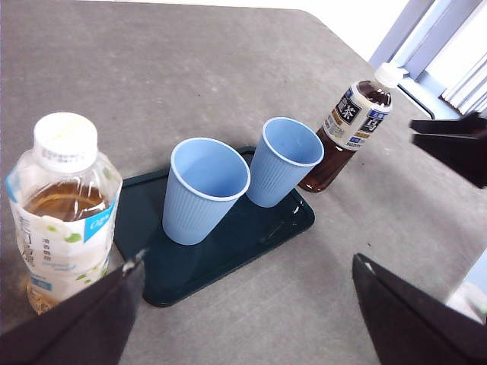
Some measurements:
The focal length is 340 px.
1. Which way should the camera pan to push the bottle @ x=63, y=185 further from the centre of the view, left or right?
right
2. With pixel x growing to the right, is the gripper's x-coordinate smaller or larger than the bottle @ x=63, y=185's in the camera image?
larger
